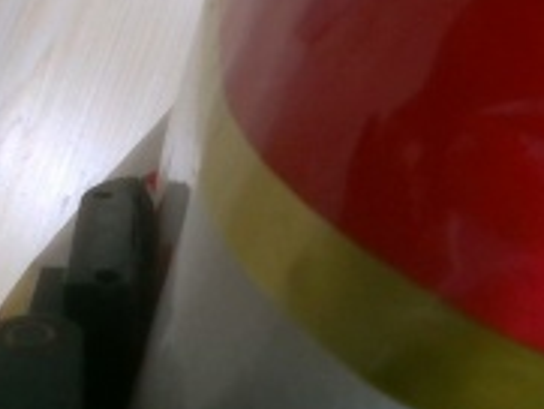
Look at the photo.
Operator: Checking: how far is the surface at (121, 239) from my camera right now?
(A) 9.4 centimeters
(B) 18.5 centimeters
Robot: (A)
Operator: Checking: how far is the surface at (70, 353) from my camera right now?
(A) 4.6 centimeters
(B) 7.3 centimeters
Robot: (B)
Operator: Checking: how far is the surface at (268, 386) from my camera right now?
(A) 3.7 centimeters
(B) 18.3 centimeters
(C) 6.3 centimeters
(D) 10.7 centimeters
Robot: (C)
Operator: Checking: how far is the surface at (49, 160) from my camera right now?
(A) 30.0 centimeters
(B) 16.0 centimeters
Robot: (A)
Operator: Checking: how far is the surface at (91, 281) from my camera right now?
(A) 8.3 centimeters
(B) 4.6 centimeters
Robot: (A)
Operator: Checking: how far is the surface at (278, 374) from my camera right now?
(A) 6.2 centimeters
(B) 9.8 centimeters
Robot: (A)
